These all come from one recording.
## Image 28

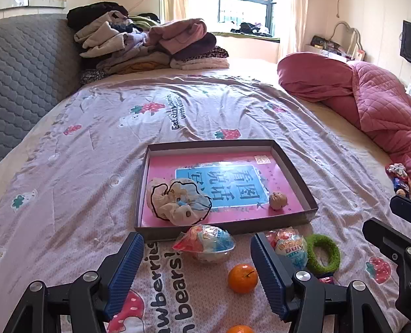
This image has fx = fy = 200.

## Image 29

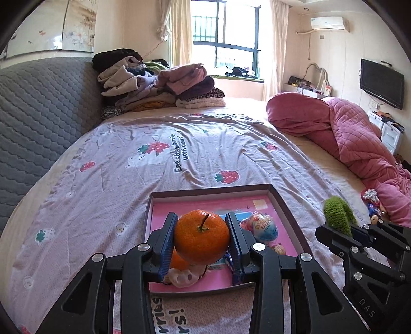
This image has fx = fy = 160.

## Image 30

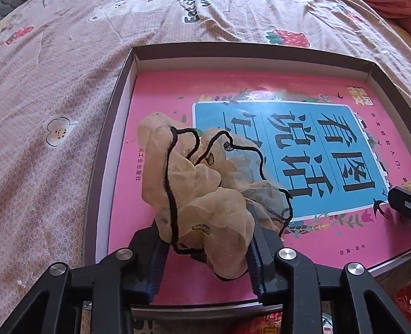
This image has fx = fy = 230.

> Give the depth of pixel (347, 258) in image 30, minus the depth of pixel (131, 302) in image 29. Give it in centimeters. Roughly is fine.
9
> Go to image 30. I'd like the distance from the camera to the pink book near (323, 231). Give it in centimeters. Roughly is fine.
14
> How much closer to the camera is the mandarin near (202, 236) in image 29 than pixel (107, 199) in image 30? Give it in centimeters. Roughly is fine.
5
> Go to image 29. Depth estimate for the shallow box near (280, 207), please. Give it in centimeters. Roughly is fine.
34
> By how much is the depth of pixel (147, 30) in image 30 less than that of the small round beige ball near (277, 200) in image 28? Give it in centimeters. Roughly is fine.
6
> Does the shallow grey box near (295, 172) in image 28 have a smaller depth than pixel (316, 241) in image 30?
No.
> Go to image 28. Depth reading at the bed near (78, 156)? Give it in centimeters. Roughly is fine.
44
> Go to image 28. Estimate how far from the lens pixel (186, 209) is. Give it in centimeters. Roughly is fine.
29
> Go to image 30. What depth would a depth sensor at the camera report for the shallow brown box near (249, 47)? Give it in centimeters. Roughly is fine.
21
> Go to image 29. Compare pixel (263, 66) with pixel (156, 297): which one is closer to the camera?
pixel (156, 297)
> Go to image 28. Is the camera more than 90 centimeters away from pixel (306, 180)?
No.
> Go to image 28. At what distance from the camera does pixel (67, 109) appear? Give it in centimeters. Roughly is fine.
66
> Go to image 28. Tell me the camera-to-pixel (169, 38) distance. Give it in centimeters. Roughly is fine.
106
